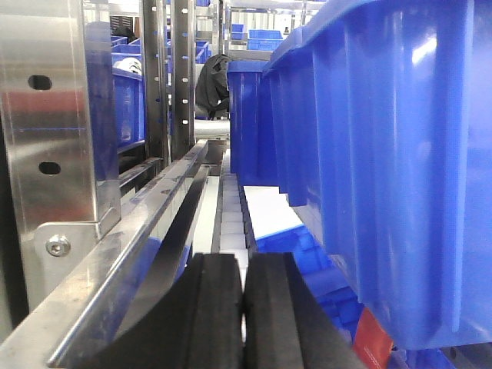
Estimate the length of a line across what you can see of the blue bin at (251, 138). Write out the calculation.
True span ≈ 17.4 cm
Opposite edges: (248, 61), (254, 184)
Apparent span = √((254 − 248)² + (184 − 61)²) = 123 px
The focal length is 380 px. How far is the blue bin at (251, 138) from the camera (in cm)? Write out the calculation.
Depth = focal length × true span ÷ apparent span = 380 × 17.4 ÷ 123 = 53.8 cm
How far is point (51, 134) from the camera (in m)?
0.228
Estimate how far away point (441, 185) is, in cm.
16.0
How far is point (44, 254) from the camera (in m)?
0.254
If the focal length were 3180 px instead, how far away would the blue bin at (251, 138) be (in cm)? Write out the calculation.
Depth = focal length × true span ÷ apparent span = 3180 × 17.4 ÷ 123 = 449.9 cm
